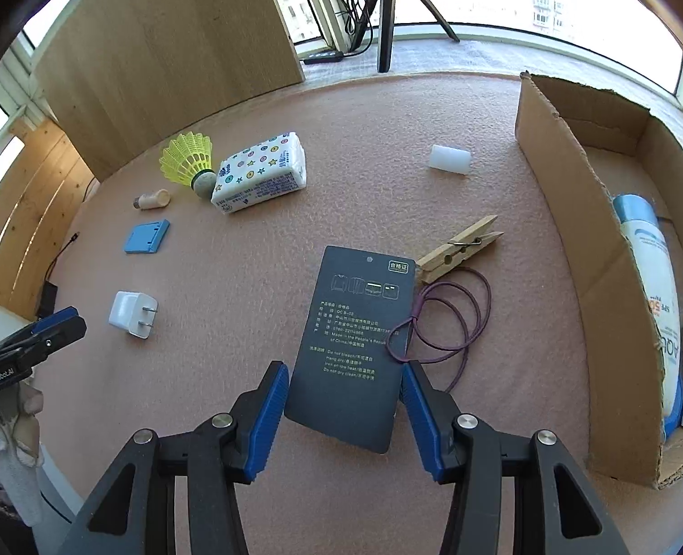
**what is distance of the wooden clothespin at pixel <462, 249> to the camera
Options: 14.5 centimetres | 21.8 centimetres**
14.5 centimetres

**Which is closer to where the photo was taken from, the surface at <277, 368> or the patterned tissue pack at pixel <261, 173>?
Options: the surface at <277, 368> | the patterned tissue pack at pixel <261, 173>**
the surface at <277, 368>

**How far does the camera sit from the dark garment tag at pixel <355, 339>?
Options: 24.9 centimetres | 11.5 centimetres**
11.5 centimetres

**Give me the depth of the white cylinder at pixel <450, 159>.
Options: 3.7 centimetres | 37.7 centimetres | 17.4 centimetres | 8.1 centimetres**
17.4 centimetres

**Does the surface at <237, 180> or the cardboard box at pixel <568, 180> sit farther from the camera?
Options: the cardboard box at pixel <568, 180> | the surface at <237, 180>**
the surface at <237, 180>

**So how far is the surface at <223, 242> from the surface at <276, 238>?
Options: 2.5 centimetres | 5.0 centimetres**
5.0 centimetres

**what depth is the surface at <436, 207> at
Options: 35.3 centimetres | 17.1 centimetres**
17.1 centimetres

